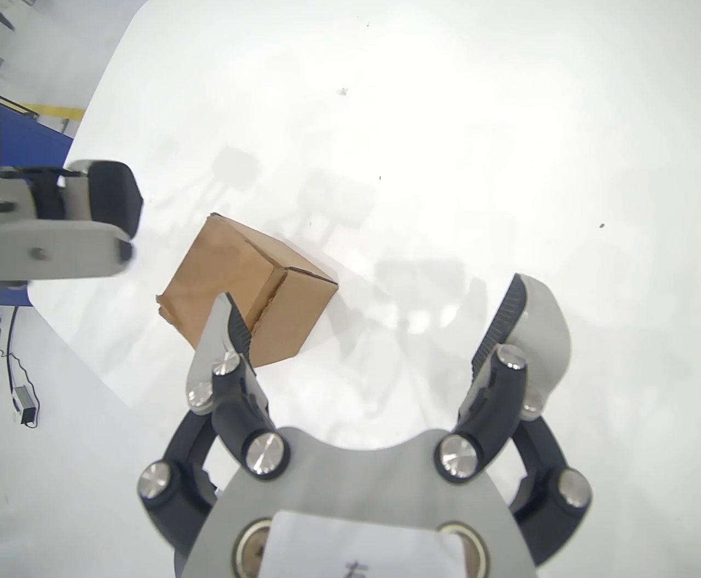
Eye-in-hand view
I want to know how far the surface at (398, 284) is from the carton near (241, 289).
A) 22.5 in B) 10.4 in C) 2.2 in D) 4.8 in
D)
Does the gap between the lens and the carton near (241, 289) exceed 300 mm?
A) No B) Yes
A)
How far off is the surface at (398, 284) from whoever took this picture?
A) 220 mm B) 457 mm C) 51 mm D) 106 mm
A)
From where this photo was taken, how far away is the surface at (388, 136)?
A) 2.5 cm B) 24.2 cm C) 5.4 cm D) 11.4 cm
B)
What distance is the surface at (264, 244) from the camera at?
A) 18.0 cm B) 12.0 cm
A)
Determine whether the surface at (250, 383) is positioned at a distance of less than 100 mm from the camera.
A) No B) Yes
B)
